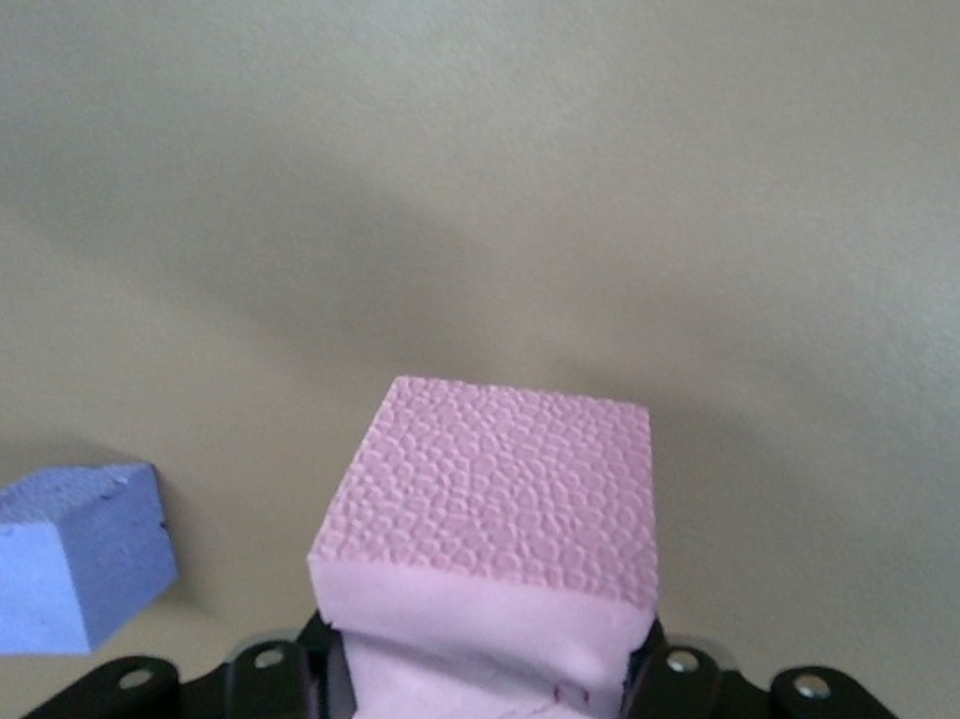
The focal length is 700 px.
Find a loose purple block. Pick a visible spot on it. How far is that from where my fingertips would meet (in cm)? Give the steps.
Where the fingertips would meet: at (494, 619), depth ≈ 16.4 cm
Loose purple block: at (67, 558), depth ≈ 27.5 cm
Forward = object depth - fingertip depth = 27.5 - 16.4 = 11.1 cm
Right of the fingertips ≈ -17.7 cm
Down from the fingertips ≈ 1.8 cm
Total distance = √(forward² + right² + down²) = √(11.1² + (-17.7)² + 1.8²) = 21.0 cm
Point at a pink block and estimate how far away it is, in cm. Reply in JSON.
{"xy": [488, 522], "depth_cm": 12.5}
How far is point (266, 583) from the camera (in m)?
0.335
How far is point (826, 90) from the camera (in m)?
0.251
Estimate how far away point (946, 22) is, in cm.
24.1
